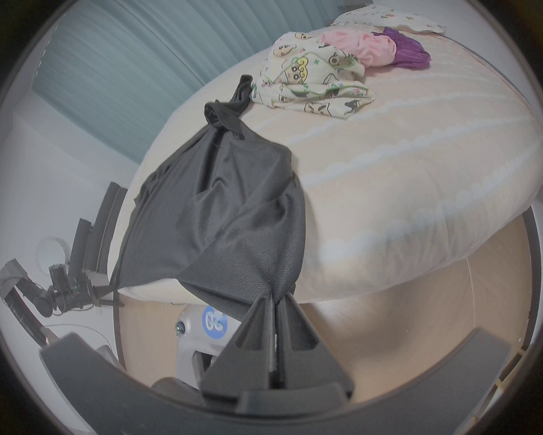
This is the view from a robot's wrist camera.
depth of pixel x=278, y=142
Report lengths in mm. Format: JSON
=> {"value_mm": 194}
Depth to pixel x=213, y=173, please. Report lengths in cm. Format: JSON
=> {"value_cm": 22}
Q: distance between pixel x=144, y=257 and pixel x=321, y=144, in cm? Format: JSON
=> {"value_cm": 36}
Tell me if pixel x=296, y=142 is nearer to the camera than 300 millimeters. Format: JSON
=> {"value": true}
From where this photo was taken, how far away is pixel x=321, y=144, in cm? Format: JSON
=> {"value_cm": 16}
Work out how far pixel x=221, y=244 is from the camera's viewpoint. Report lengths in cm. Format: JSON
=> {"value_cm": 14}
